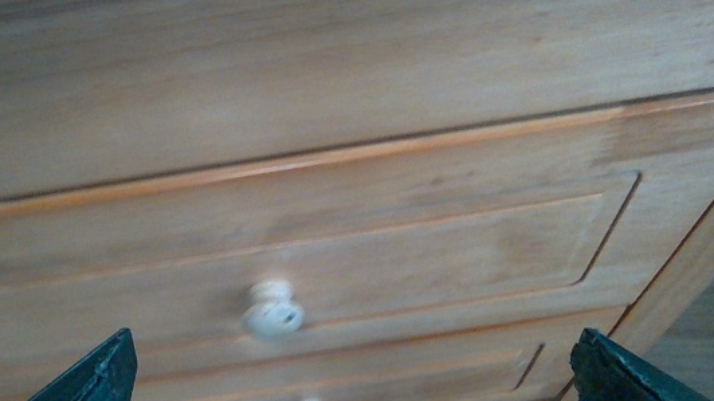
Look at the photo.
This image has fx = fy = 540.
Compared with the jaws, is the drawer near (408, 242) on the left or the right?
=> right
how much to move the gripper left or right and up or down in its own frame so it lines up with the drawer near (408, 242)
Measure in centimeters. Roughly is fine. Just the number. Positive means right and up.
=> [3, -4]
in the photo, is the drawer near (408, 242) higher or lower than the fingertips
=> higher
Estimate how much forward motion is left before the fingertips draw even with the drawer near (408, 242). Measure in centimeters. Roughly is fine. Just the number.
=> 10
